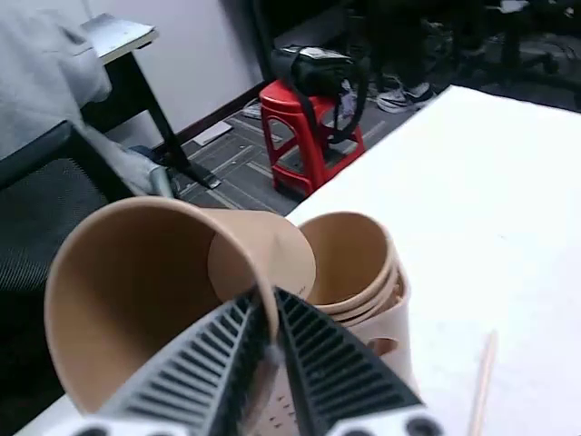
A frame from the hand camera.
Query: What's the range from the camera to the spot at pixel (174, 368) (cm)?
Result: 9.0 centimeters.
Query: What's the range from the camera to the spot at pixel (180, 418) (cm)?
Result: 7.9 centimeters.
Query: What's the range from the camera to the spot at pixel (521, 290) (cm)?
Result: 35.1 centimeters.
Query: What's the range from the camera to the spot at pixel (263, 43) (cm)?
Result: 183.3 centimeters.
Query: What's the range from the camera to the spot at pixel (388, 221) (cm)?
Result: 42.3 centimeters.
